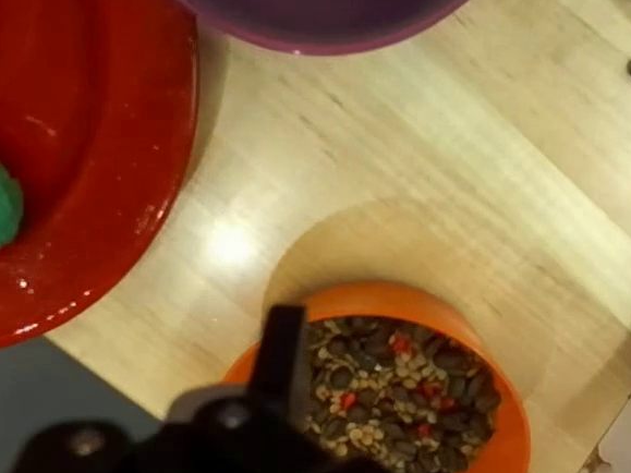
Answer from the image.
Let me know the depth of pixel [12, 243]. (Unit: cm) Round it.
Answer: Around 33 centimeters.
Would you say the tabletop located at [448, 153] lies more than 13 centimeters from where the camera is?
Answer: Yep.
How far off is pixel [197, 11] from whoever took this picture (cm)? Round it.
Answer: About 23 centimeters from the camera.
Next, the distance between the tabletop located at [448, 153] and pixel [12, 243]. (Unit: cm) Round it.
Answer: Just about 17 centimeters.
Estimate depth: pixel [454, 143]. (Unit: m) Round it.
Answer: I'd estimate 0.29 meters.
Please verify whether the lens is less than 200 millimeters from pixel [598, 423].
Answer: Nope.
